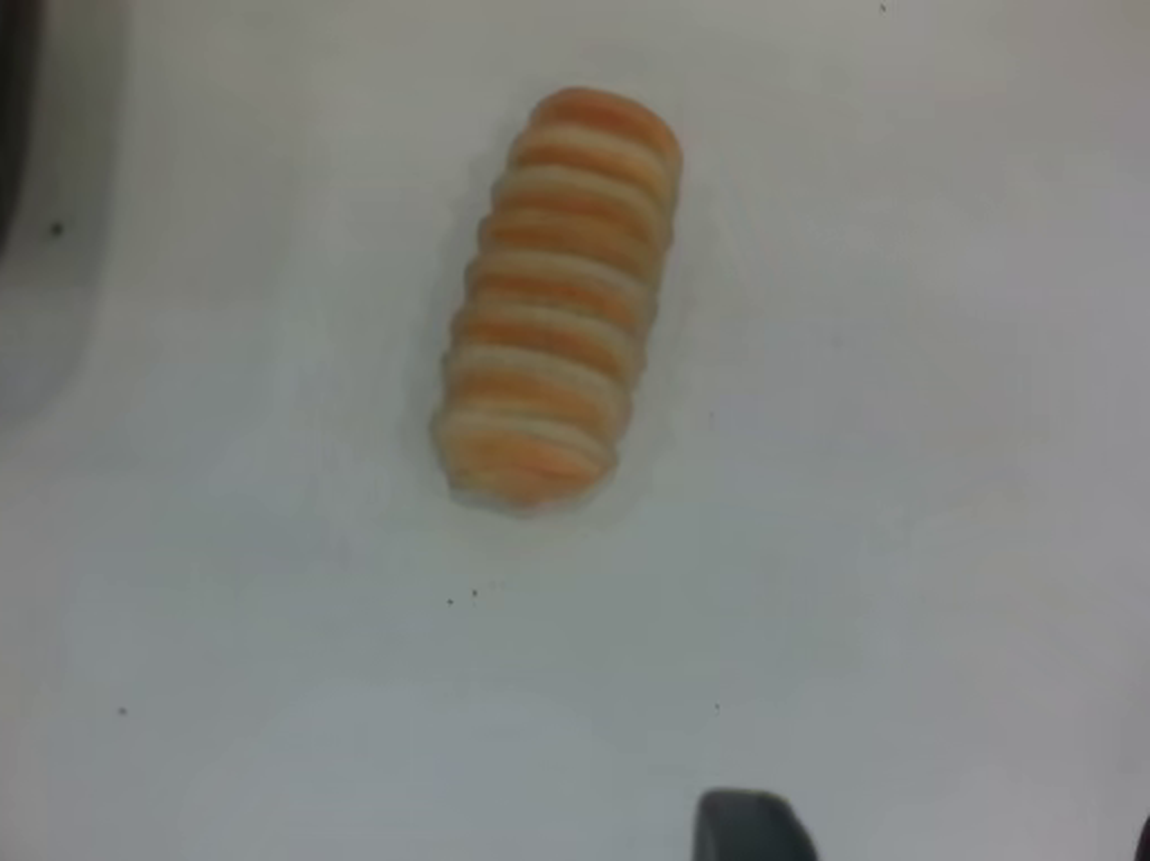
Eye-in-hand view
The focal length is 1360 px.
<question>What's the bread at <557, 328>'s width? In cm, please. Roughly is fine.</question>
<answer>6 cm</answer>
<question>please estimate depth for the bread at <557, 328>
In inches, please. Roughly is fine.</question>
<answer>17 in</answer>
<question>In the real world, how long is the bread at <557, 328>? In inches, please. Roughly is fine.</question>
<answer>6 in</answer>
